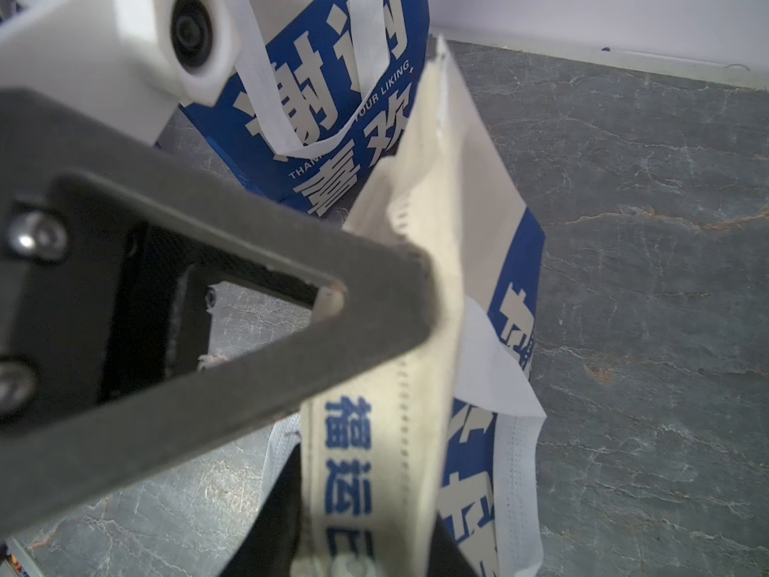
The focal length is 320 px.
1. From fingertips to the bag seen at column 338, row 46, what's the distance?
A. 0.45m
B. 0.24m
B. 0.24m
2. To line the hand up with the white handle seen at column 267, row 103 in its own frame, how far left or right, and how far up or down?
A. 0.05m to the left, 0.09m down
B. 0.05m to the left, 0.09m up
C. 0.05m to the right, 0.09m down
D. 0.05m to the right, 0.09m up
B. 0.05m to the left, 0.09m up
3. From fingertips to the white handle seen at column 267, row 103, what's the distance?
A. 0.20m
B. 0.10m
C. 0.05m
A. 0.20m
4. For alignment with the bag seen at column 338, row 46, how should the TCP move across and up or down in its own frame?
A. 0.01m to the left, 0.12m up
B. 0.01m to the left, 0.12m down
A. 0.01m to the left, 0.12m up
